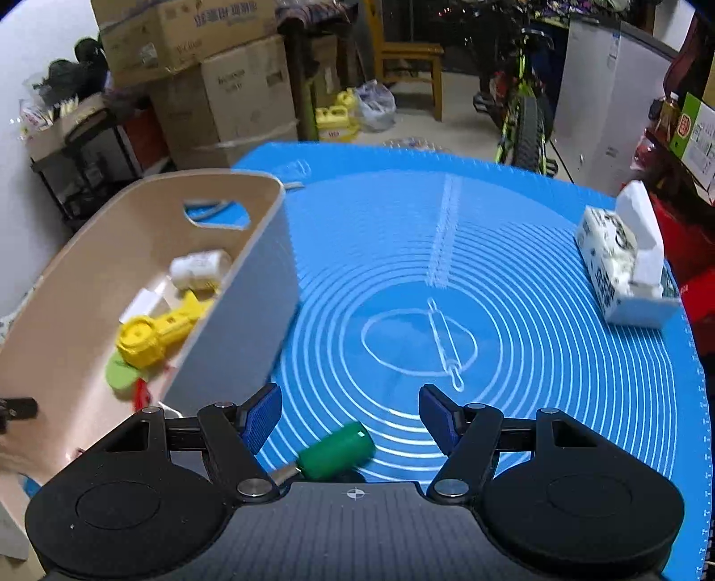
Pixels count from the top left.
Out of the surface at [389, 41] and the tissue pack near [626, 268], which is closer in? Reply in plain English.
The tissue pack near [626, 268], by the look of it.
need distance the mat near [492, 313] to the tissue pack near [626, 268]
Reply in plain English.
Just about 0.152m.
What's the range from the camera to the mat near [492, 313]? Reply in plain English.
Maybe 0.285m.
Could you tell me how far apart the surface at [390, 90] and the surface at [624, 314] really are? Reply in plain English.
Best guess: 2.367m.
How far apart, point to point, are the surface at [352, 65] and the surface at [389, 41]? Reply in plain English.
Around 0.930m.
What is the direct line distance between the surface at [376, 234] and the surface at [472, 78]? Reply in plain English.
approx 2.900m
